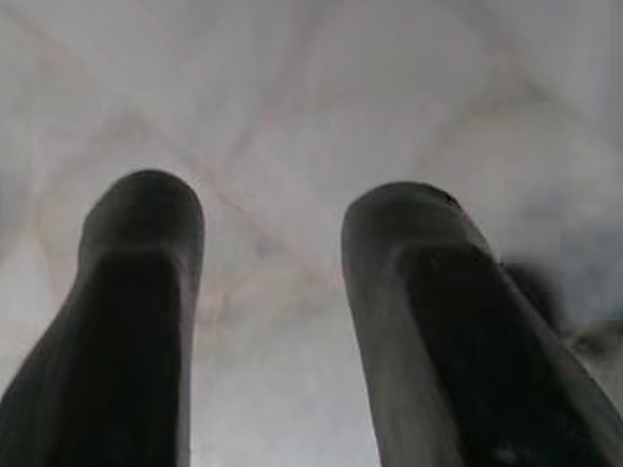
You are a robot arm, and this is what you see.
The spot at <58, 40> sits twenty-six inches from the camera.
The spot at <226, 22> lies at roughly twenty-six inches from the camera.
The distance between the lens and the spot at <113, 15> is twenty-six inches.
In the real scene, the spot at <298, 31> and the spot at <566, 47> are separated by nine inches, point to point.
